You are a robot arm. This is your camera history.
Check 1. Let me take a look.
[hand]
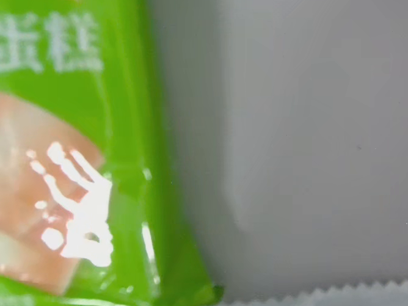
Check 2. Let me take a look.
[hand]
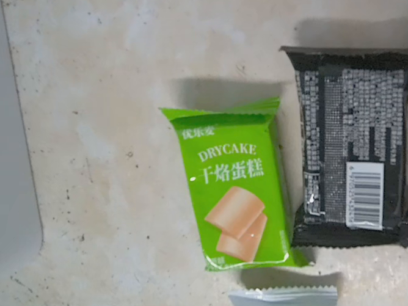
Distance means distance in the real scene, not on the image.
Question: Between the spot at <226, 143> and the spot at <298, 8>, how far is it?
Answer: 2.4 inches.

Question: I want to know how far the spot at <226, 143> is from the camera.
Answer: 7.1 inches.

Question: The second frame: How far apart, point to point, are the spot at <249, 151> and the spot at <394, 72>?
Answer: 2.7 inches.

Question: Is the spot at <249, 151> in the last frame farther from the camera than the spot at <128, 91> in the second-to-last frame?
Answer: Yes.

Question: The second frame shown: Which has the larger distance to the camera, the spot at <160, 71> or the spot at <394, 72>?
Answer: The spot at <160, 71>.

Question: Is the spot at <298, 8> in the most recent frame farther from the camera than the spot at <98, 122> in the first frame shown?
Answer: Yes.

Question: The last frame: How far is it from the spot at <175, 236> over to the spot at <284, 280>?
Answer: 2.4 inches.

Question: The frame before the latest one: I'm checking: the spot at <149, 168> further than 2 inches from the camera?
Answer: Yes.

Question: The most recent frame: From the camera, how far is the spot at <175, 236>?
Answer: 8.9 inches.

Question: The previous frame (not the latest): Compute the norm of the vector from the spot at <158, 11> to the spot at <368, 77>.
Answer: 1.4 inches.

